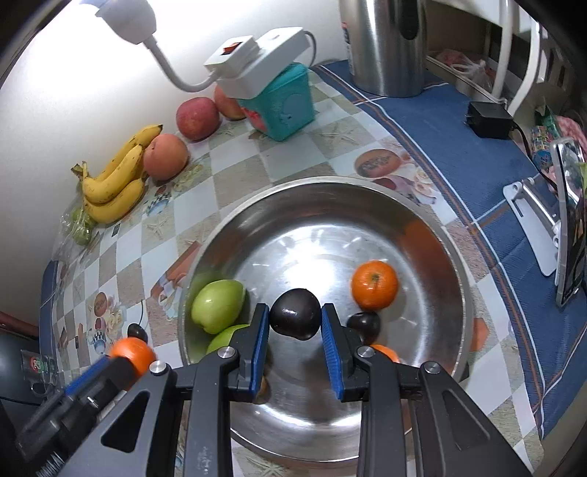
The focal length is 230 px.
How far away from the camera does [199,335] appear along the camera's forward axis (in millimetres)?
179

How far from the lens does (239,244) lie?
0.21 meters

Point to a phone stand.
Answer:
[542,212]

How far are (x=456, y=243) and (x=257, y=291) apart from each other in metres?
0.19

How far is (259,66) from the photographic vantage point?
0.16 meters

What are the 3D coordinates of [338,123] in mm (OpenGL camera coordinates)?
(60, 168, -253)

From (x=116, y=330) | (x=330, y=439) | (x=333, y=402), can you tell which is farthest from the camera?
(x=116, y=330)

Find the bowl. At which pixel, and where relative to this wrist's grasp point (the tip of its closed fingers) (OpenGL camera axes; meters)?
[454,257], offset (0.118, 0.033, -0.005)

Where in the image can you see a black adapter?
(490, 119)

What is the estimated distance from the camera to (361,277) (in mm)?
156

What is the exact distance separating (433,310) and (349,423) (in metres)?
0.11

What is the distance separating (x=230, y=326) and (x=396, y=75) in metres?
0.38

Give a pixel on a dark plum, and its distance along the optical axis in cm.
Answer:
[296,313], 11.7 cm

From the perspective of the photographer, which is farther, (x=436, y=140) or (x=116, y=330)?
(x=116, y=330)

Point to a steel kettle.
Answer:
(385, 43)

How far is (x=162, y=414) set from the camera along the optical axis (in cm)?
4.7

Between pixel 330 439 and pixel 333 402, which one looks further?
pixel 333 402

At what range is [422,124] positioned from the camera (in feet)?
0.73

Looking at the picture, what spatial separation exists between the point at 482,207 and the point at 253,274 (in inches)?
9.73

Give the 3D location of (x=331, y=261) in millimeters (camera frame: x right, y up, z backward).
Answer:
(34, -8, -194)

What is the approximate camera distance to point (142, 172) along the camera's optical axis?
1.004 ft

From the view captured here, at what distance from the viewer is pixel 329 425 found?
5.57 inches

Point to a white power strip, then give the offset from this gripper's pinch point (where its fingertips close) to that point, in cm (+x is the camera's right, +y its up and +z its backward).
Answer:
(262, 66), offset (-3.0, 21.7, -3.2)
